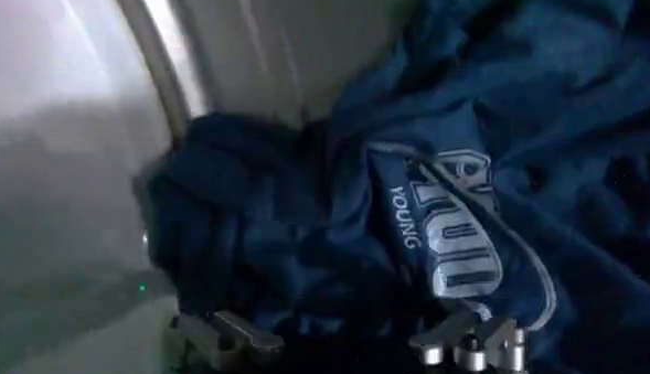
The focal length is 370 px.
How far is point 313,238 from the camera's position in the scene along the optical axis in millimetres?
168

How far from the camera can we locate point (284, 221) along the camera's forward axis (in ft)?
0.55

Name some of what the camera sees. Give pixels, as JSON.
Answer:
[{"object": "clothes", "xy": [447, 170]}, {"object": "curved metal drum wall", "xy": [62, 115]}]

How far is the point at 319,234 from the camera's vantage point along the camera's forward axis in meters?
0.17

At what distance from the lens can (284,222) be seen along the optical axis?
0.551 feet

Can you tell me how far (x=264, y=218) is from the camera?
6.60 inches
